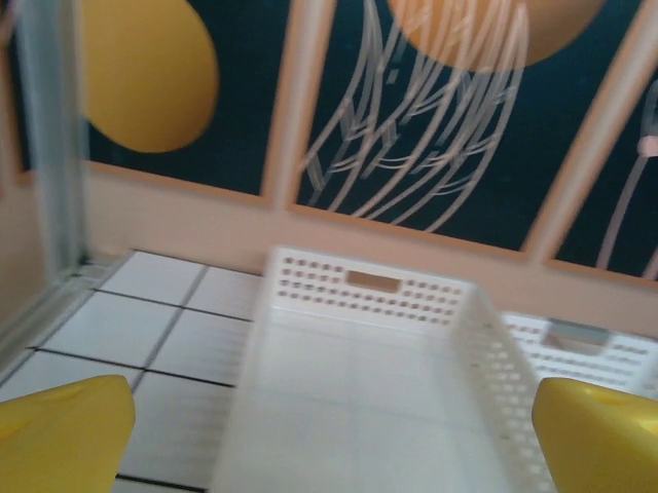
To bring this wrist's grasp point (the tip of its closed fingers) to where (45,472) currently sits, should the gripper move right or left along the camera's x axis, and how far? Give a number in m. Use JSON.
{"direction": "left", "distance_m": 0.048}

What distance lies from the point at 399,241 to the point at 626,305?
34.4 cm

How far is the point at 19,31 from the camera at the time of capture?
38.9 centimetres

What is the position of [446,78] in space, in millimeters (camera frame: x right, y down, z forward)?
(132, -188, 445)

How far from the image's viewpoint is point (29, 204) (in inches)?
17.86

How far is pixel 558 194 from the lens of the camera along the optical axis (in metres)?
0.50

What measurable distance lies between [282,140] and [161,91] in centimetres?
14.5

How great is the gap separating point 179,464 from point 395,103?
0.41 meters

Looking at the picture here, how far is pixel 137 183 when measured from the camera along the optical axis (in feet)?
1.66

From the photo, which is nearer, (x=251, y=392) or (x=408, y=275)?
(x=251, y=392)

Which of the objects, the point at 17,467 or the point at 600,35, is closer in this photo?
the point at 17,467

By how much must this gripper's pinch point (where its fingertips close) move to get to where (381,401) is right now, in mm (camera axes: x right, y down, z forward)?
(53, 116, 305)

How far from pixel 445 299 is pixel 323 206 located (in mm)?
189

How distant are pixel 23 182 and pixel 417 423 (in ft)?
1.59

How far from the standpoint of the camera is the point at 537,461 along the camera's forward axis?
0.33 m

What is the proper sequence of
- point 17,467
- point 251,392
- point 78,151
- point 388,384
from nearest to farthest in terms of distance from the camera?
point 17,467 → point 251,392 → point 388,384 → point 78,151

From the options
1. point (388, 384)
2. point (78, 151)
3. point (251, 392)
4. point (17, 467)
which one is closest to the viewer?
point (17, 467)

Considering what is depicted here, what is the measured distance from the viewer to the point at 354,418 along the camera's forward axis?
374 mm

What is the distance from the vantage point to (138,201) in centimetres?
51.6

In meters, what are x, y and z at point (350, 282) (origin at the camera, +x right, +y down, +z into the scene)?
(0.027, 0.041, 0.485)

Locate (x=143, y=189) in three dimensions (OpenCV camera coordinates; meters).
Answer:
(-0.230, -0.074, 0.508)

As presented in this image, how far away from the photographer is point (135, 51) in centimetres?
43.9

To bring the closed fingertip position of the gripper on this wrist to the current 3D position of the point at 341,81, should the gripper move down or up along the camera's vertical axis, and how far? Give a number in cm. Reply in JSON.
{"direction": "up", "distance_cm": 21.9}

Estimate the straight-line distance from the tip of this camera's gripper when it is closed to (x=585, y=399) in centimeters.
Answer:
5.2

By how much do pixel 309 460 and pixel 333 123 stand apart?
347 millimetres

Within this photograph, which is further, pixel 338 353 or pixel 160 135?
pixel 160 135

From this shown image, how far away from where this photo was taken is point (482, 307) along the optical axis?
0.46m
